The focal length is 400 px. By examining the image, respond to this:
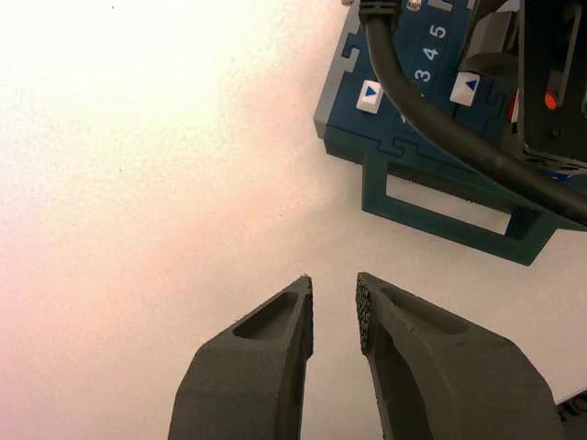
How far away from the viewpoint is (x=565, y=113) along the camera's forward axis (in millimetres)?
140

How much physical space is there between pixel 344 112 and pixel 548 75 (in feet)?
0.46

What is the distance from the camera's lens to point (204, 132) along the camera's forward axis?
1.212 ft

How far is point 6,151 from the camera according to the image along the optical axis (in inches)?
15.51

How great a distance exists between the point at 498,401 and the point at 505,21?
17.2 cm

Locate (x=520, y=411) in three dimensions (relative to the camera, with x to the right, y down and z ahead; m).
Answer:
(0.040, 0.034, 0.067)

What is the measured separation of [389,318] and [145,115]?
1.119 ft

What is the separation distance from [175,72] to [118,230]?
158 millimetres

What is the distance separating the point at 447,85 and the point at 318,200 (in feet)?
0.48

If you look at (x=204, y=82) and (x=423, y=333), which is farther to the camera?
(x=204, y=82)

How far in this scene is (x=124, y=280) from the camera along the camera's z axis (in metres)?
0.39

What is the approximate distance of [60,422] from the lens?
1.314ft

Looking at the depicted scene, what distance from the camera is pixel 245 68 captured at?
0.36 meters

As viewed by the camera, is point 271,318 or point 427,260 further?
point 427,260

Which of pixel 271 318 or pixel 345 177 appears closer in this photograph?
pixel 271 318

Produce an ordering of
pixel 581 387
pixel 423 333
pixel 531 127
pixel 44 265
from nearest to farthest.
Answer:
pixel 423 333 < pixel 531 127 < pixel 581 387 < pixel 44 265

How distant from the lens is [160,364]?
385 mm

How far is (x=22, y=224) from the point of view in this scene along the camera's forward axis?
15.57 inches

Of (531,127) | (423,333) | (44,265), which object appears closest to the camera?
(423,333)

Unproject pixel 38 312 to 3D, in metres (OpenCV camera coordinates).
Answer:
(-0.250, 0.091, 0.398)

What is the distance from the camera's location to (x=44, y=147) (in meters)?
0.39

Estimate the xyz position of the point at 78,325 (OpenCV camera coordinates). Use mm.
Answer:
(-209, 104, 393)

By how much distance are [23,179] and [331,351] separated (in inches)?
13.35
